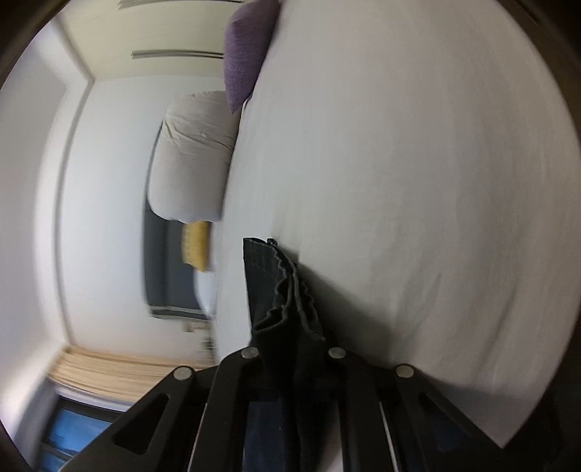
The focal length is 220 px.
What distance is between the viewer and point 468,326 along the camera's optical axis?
6.1cm

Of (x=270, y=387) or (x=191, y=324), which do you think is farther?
(x=191, y=324)

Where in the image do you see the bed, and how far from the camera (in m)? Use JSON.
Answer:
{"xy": [399, 181], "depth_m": 0.101}

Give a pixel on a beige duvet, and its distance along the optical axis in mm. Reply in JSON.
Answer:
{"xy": [192, 155], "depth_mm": 793}

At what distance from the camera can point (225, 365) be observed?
7.5 cm

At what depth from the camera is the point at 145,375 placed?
1.523 m

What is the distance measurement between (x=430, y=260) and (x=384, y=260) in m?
0.028

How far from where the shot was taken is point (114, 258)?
62.96 inches

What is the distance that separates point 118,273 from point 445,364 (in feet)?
7.566

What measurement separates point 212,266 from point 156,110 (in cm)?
157.6

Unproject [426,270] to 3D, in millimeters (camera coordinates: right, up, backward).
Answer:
(58, -9, -84)

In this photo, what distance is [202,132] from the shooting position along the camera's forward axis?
777mm

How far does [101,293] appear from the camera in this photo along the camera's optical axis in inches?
61.62

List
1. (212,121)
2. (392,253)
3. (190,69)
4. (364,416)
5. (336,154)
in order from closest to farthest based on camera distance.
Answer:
1. (364,416)
2. (392,253)
3. (336,154)
4. (212,121)
5. (190,69)

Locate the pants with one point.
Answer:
(279, 290)

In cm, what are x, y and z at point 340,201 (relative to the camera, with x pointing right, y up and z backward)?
(3.4, 3.3, -15.0)

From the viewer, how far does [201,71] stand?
1506mm

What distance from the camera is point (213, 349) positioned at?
6.955 feet

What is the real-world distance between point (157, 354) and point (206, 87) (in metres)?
2.745

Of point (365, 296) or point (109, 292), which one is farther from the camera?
point (109, 292)
